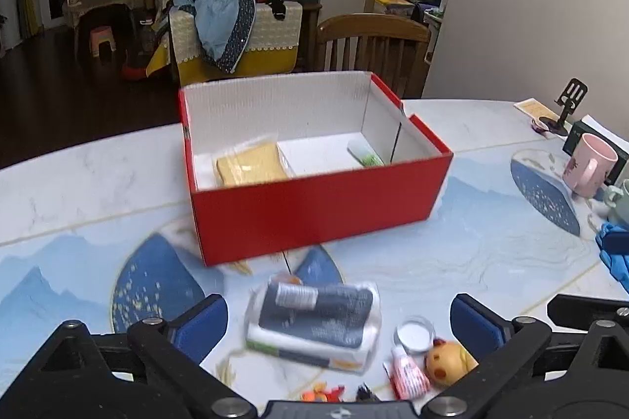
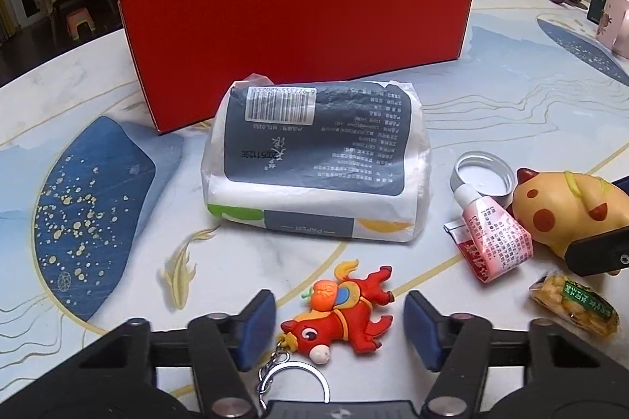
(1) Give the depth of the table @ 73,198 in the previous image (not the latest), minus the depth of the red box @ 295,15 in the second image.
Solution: 179 millimeters
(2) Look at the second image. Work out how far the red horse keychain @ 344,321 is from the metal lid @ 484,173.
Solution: around 137 millimeters
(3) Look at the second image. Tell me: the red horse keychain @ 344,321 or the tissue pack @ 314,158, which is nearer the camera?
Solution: the red horse keychain
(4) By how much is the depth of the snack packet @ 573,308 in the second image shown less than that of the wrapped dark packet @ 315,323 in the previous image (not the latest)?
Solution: 155 millimeters
